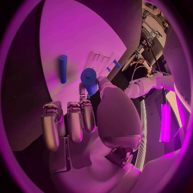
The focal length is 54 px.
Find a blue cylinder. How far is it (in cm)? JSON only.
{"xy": [63, 68], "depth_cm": 7.8}
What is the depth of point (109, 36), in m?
0.105
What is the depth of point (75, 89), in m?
0.198
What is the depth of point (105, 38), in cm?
10.5
